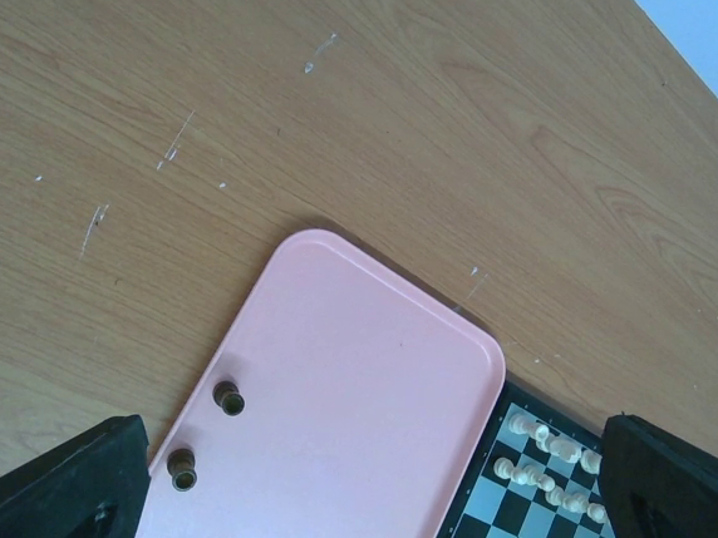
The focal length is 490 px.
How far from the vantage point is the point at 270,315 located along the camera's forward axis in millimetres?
339

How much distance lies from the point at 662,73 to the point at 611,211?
0.563 ft

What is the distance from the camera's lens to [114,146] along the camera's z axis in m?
0.304

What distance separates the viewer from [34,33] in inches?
11.35

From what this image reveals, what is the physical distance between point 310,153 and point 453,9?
18.3 cm

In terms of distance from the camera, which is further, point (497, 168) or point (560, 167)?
point (560, 167)

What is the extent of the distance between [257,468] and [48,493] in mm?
287

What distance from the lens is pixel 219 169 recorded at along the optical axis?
329 mm

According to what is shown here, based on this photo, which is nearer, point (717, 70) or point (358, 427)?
point (358, 427)

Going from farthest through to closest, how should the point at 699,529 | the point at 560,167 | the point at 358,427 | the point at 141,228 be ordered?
the point at 560,167
the point at 358,427
the point at 141,228
the point at 699,529

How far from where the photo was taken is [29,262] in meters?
0.285

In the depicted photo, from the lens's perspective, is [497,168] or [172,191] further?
[497,168]

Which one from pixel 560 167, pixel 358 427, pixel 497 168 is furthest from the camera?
pixel 560 167

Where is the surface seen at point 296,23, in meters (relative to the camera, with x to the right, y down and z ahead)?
(-0.044, -0.176, 0.351)

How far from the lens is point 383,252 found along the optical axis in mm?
377

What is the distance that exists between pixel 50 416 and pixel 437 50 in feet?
1.237

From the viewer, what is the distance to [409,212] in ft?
1.267

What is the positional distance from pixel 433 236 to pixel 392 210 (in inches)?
1.65

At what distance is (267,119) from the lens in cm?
34.2

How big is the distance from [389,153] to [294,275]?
12.1 cm

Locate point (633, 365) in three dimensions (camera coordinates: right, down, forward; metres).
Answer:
(0.278, 0.098, 0.487)

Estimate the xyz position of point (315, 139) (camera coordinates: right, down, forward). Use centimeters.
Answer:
(-3.1, -9.4, 35.6)

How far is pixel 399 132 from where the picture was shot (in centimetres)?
38.3
